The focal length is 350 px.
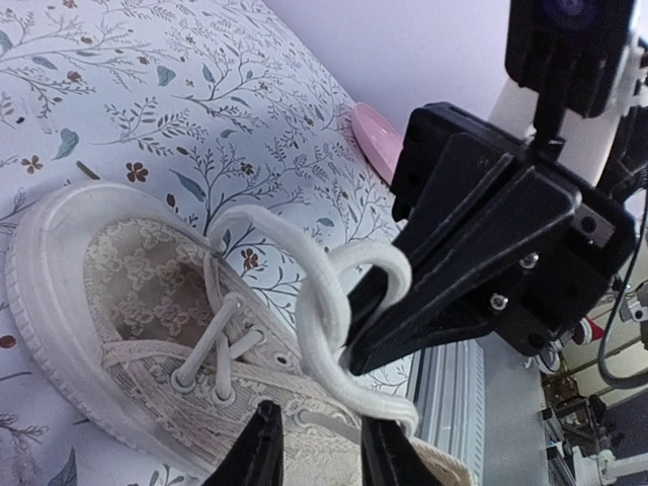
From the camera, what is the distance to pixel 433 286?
7.9 cm

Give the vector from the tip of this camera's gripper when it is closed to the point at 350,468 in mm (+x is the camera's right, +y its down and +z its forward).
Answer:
(12, 43, 26)

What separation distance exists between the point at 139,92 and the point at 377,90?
0.541 metres

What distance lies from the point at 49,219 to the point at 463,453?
40.0 cm

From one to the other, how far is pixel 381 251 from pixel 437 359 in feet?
1.134

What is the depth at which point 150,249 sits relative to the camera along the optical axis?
0.130 meters

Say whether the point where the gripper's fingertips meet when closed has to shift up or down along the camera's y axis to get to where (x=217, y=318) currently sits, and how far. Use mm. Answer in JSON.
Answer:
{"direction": "up", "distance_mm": 22}

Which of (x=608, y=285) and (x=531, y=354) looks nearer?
(x=608, y=285)

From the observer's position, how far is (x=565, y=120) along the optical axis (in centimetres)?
9.9

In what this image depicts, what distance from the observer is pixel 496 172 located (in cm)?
9.4

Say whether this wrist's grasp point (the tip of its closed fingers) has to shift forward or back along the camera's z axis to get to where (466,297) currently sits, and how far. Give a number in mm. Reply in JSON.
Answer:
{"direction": "forward", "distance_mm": 20}

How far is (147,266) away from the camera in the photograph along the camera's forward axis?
13.0 centimetres

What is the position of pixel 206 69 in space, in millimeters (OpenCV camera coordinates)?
(-118, -174, 313)

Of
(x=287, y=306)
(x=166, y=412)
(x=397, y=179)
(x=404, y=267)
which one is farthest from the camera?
(x=287, y=306)

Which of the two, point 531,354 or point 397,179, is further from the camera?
point 397,179

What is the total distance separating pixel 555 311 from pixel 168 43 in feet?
1.233

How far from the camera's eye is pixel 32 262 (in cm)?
8.8

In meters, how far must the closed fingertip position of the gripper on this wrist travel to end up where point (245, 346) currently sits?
0.048

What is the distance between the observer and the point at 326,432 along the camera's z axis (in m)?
0.119

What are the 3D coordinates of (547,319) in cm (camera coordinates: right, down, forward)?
(8.6, 3.1, 11.0)

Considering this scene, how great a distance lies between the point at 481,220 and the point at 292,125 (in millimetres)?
337

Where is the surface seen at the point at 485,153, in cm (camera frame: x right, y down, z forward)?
(5.2, -2.7, 9.9)

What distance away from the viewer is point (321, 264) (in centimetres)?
6.5

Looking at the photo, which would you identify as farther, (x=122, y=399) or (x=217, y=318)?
(x=217, y=318)

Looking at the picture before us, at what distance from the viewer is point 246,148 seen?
0.297m

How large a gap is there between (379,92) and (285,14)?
0.269m

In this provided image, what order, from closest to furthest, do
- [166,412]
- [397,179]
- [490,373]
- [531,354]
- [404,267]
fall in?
[404,267]
[166,412]
[531,354]
[397,179]
[490,373]
